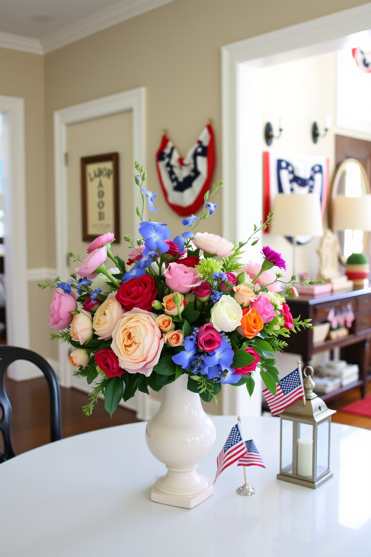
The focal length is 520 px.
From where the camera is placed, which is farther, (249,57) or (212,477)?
(249,57)

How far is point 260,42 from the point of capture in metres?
2.70

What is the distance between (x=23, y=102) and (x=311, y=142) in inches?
92.5

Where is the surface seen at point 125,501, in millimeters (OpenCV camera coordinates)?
(-130, 480, 1132)

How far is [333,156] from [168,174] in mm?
1585

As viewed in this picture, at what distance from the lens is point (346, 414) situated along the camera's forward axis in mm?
3783

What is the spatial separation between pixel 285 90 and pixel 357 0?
1.28 m

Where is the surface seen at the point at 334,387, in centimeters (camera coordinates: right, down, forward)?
(108, 79, 379)

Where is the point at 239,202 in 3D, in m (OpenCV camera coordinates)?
(0.30, -0.42, 2.91)

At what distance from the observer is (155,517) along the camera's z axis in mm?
1057

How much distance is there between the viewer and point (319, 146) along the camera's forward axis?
3.99 meters

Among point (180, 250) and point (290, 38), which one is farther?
point (290, 38)

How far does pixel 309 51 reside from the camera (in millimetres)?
2604

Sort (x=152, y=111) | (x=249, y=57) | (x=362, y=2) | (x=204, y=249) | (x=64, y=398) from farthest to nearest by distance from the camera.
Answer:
(x=64, y=398), (x=152, y=111), (x=249, y=57), (x=362, y=2), (x=204, y=249)

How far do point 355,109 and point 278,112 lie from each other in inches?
47.5

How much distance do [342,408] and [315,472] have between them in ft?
9.66

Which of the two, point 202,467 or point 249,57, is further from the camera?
point 249,57

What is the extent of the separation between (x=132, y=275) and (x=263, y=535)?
554mm

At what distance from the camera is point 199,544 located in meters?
0.97

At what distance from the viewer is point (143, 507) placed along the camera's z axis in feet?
3.61

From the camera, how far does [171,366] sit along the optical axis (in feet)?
3.24

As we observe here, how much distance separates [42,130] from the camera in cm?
446

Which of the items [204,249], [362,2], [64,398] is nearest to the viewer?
[204,249]
